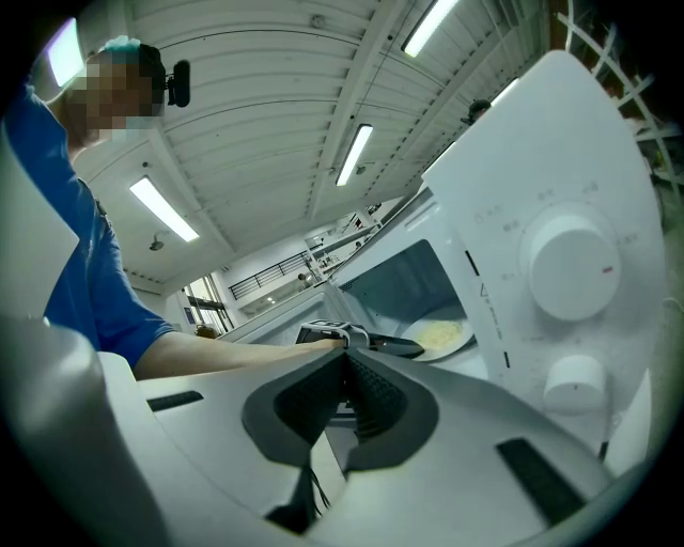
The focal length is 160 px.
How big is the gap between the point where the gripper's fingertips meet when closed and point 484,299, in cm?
12.1

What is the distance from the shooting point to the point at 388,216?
4180 mm

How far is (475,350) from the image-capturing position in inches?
6.43

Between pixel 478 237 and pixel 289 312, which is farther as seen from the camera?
pixel 289 312

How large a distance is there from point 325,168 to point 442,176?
8.938 feet

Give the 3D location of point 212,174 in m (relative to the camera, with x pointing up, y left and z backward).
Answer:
(1.121, 1.541, -1.416)

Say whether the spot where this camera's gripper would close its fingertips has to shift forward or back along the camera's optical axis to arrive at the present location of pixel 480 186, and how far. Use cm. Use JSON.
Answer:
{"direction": "back", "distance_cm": 5.0}

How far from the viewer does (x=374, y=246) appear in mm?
197

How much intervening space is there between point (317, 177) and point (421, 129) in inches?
84.19

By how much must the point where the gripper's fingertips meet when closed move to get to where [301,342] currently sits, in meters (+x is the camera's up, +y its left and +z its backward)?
(-0.054, 0.055, -0.117)

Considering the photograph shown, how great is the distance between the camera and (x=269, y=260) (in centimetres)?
417.7

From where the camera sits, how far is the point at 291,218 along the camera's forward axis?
3.416 metres

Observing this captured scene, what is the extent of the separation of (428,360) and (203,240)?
10.809 ft

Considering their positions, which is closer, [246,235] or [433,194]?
[433,194]

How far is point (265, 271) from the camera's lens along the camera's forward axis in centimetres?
416.7

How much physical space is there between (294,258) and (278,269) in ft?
1.789

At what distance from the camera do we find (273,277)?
164.44 inches

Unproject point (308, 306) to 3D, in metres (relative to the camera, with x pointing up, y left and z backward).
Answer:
(-0.079, 0.077, -0.346)

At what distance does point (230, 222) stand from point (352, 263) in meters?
2.958

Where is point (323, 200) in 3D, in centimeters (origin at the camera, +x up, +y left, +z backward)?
(149.8, 43.4, -328.7)

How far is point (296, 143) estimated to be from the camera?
1.723m

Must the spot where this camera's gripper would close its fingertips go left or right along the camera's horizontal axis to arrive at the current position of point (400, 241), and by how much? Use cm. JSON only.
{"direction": "right", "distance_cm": 6.4}

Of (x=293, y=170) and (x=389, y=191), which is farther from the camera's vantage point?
(x=389, y=191)

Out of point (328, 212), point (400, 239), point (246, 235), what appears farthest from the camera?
point (328, 212)

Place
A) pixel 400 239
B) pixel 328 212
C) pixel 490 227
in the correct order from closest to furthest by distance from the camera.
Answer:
1. pixel 490 227
2. pixel 400 239
3. pixel 328 212

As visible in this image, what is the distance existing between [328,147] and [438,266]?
2.360m

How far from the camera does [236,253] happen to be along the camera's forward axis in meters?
3.001
